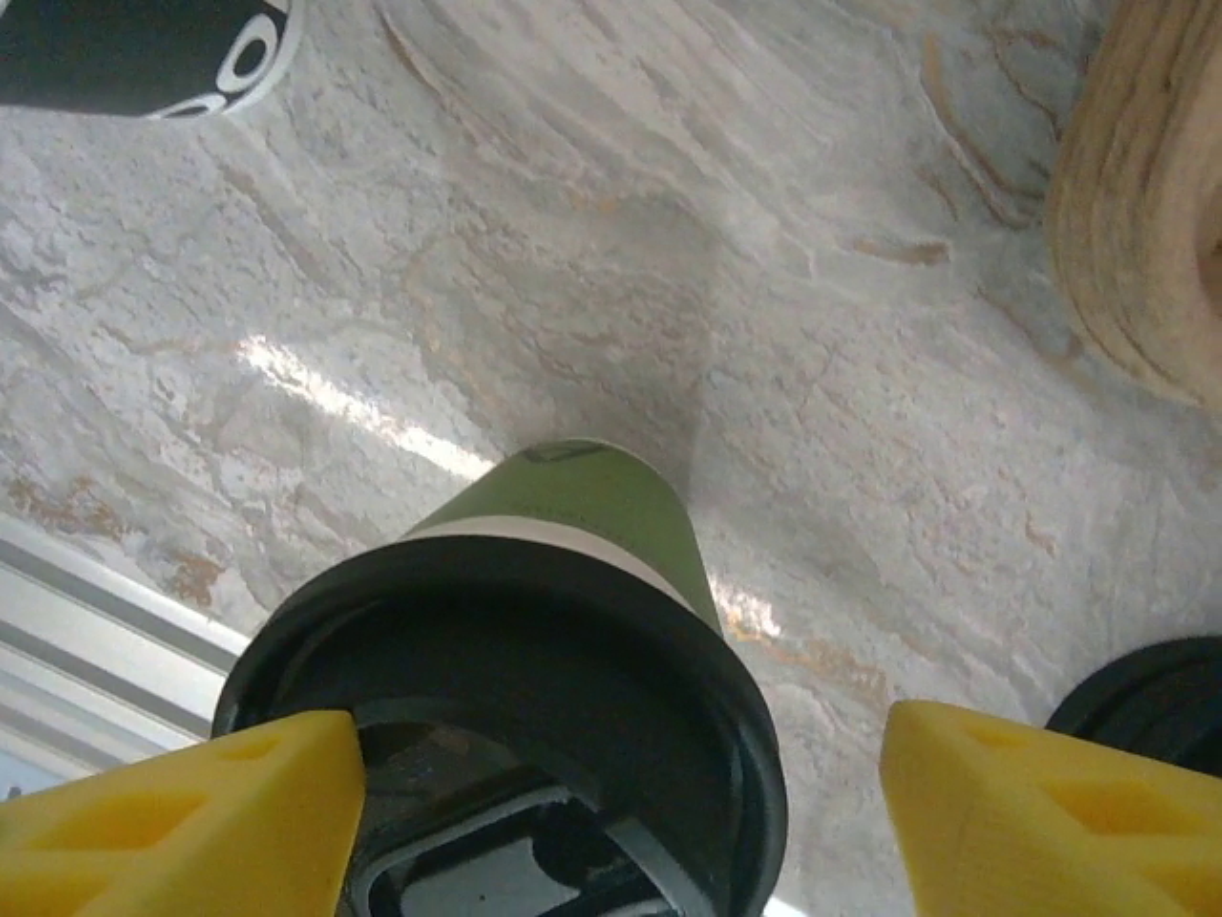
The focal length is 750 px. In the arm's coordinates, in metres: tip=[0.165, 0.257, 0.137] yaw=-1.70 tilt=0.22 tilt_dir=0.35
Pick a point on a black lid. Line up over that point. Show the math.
Black lid: pixel (518, 709)
Where the gripper would land: (622, 741)
Gap right in the image ≈ -0.011 m
Gap up in the image ≈ 0.008 m
Image right, in the arm's axes = (cos(yaw), sin(yaw)) = (cos(-1.70), sin(-1.70)) = (-0.129, -0.992)
Image up, in the arm's axes = (-sin(yaw), cos(yaw)) = (0.992, -0.129)
Move = gap right × image right + gap up × image up = -0.011 × (-0.129, -0.992) + 0.008 × (0.992, -0.129) = (0.009, 0.010) m
Goal = tip + move = (0.165, 0.257) + (0.009, 0.010) = (0.174, 0.267) m
Length of the move = √(0.009² + 0.010²) = 0.013 m
Lined up before the move (within 0.02 m)? 0.013 < 0.02, so yes
